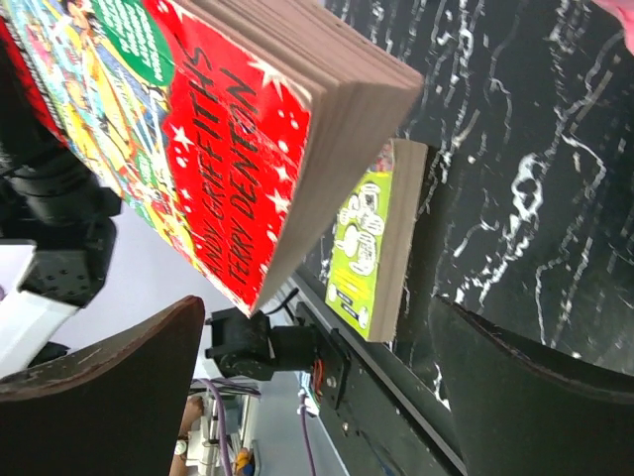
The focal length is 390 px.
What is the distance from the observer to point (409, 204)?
1.213 ft

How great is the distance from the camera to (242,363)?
47.9 cm

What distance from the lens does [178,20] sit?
0.09m

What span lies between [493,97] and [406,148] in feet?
0.29

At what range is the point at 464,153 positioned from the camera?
12.61 inches

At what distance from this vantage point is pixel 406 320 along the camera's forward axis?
37.3cm

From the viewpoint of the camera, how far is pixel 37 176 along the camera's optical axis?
258mm

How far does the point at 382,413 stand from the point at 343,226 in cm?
21.0

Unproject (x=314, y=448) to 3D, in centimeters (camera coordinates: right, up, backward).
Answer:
(-0.9, -28.7, -53.6)

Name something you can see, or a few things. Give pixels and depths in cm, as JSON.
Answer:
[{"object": "red book", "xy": [208, 129], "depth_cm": 11.1}]

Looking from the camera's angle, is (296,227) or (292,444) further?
(292,444)

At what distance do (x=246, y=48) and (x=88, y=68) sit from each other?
0.08 m

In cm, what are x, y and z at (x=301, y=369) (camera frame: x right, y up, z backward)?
(-2.7, -17.7, -53.9)

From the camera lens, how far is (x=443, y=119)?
35.0cm

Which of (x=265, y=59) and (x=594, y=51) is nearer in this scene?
(x=265, y=59)

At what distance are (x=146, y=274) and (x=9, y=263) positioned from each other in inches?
8.66

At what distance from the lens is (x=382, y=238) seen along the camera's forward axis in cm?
37.4

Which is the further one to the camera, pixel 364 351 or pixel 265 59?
pixel 364 351
